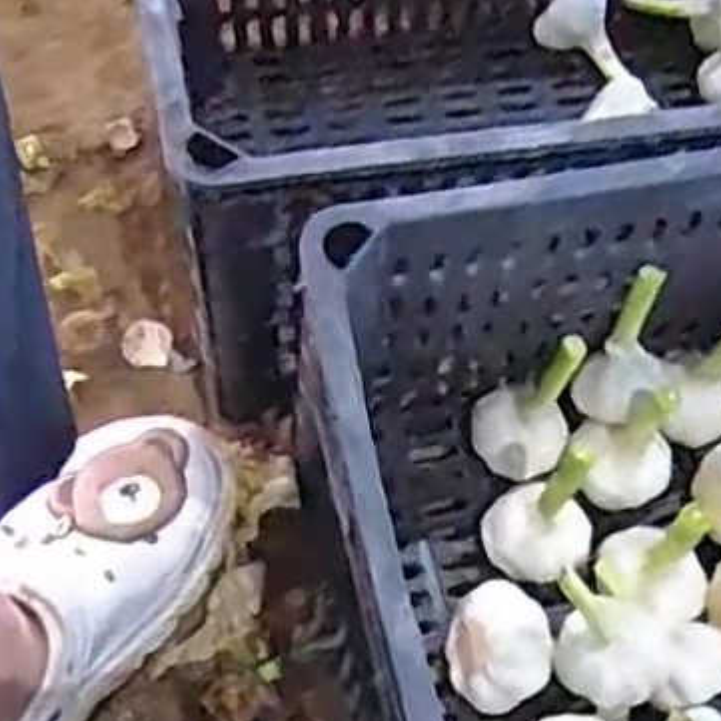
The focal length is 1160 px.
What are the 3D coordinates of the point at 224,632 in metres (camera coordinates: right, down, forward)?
(-0.076, 0.153, 0.655)

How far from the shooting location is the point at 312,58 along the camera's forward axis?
83.4cm

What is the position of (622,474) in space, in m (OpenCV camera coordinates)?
(0.146, 0.063, 0.645)

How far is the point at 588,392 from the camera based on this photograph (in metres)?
0.648

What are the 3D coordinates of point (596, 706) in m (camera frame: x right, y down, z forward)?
(0.116, 0.170, 0.572)

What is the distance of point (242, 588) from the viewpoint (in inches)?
26.26

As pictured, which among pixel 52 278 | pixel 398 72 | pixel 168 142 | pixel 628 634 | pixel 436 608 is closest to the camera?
pixel 168 142

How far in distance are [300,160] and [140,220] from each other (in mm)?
304

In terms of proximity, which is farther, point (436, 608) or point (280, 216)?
point (436, 608)

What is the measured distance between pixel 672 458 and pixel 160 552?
0.979 ft

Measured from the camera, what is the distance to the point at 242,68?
831mm

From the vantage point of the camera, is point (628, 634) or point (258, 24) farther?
point (258, 24)

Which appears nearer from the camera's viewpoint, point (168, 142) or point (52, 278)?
point (168, 142)

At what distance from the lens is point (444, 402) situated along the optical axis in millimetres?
687

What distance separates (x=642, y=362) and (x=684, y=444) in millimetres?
70

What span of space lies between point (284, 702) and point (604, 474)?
21.6 centimetres

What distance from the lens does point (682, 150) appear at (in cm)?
53.6

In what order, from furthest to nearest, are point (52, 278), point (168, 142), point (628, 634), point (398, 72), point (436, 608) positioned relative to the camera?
point (398, 72), point (52, 278), point (436, 608), point (628, 634), point (168, 142)

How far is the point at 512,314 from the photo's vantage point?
598 mm

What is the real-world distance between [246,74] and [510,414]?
33.6 cm

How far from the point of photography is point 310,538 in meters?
0.663

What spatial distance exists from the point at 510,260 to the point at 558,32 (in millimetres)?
316

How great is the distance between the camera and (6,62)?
0.852 metres
